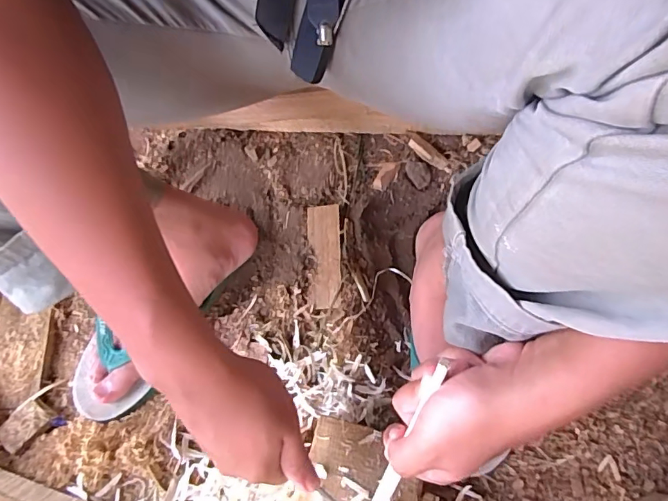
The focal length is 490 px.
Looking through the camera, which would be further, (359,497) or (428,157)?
(428,157)

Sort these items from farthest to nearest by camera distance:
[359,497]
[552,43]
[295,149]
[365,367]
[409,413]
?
[295,149]
[365,367]
[359,497]
[409,413]
[552,43]

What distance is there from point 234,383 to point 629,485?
38.8 cm

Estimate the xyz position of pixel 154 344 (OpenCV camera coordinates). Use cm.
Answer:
(-10.6, 5.6, 28.5)

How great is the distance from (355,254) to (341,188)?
0.098 metres

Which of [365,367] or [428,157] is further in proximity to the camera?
[428,157]

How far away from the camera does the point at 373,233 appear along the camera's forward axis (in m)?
0.566

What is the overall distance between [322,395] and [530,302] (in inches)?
10.62

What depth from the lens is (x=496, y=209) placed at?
0.226 meters

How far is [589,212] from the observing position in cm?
16.1

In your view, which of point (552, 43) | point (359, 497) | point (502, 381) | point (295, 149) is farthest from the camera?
point (295, 149)

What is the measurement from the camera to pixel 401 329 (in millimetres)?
522

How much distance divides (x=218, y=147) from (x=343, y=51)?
320 mm

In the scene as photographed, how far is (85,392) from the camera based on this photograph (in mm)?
495

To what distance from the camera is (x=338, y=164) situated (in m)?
0.611

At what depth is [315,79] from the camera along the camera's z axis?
0.372m

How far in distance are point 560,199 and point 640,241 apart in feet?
0.091

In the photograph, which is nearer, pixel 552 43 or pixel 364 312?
pixel 552 43

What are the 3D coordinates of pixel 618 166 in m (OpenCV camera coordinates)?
(0.083, -0.024, 0.143)

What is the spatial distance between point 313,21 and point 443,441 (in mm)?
284

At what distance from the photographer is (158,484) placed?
447 millimetres

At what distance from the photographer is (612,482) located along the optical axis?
45.7 centimetres

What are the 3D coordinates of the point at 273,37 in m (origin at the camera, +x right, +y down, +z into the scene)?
(-0.045, -0.159, 0.362)
